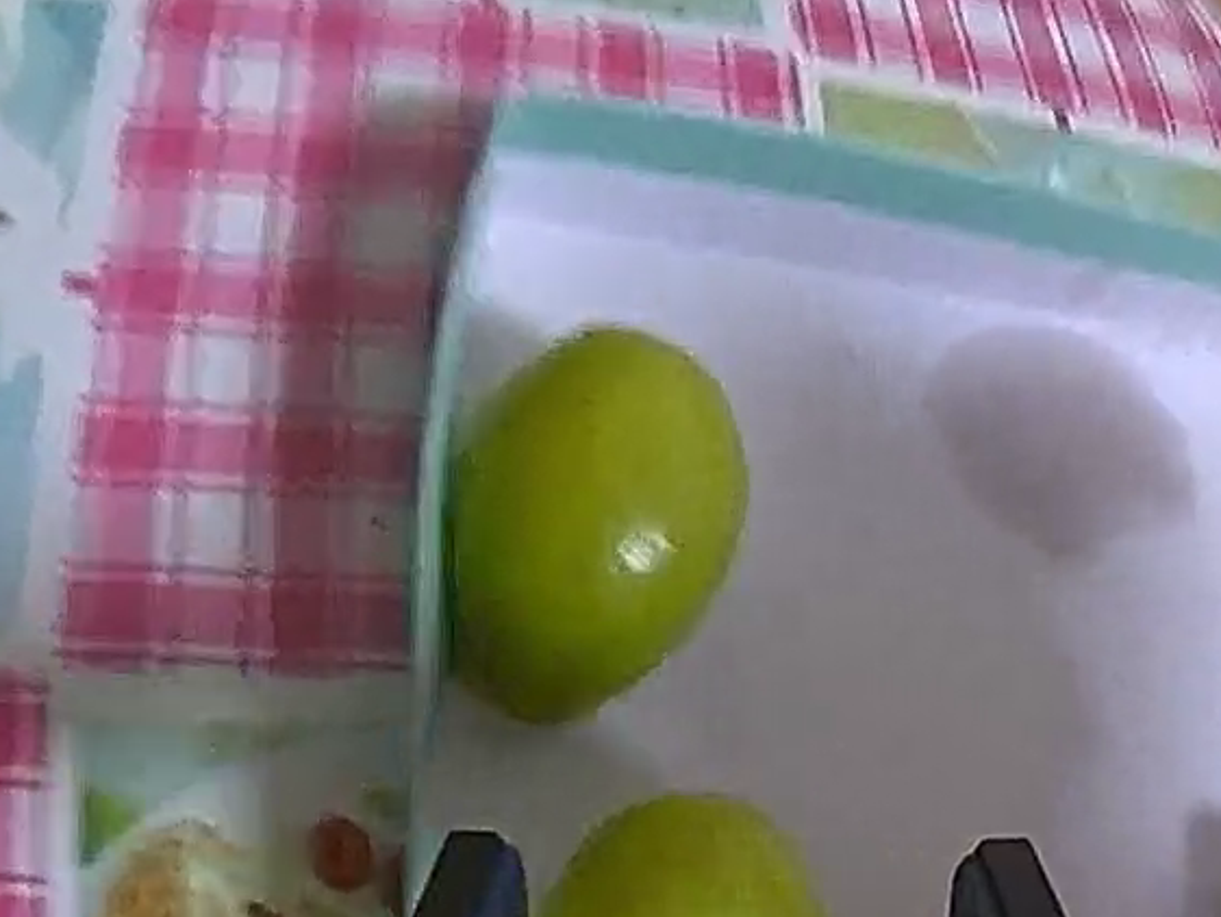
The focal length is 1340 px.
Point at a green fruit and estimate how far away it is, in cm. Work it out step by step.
Pixel: (598, 492)
Opposite edges: (477, 692), (694, 361)
Apparent size = √((694 − 477)² + (692 − 361)²) = 396 px
Real size ≈ 5.1 cm
Depth = focal length × real size / apparent size = 1340 × 5.1 / 396 = 17.3 cm
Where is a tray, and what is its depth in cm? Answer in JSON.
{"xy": [1178, 561], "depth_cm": 23.6}
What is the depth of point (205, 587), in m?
0.177
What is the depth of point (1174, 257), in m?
0.238
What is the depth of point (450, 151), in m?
0.214
